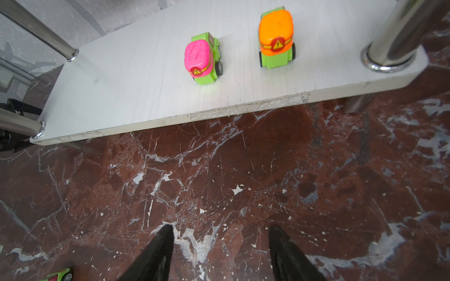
Which side of the chrome post at (35, 24) is its near side to the gripper, left or right, as the camera sees it?
A: left
B: right
Answer: B
If I flick the chrome post at (35, 24) sideways toward whichever left-or-right border of the image is closest, does it go right or left?
A: left
B: right
Answer: A
If the arm drove the camera straight at either of the orange-topped car at (275, 31) or the chrome post at (35, 24) at the same speed, which would leave more time to stop before impact?
A: the orange-topped car
B: the chrome post
Answer: B
If the gripper always grabs whichever remaining object is closest to the camera, would it grab the pink-and-green car at (202, 53) later than the chrome post at (35, 24)?
A: yes
B: no
Answer: B
Which side of the pink-and-green car at (202, 53), left or right in the image, would need padding to protect it from a sideways knock against the orange-topped car at (275, 31)?
A: right
B: left
Answer: A
Starting at the pink-and-green car at (202, 53) and applying the offset to the orange-topped car at (275, 31) twice, on which side of the orange-topped car at (275, 31) do you land, right or left?
A: left
B: right
Answer: B
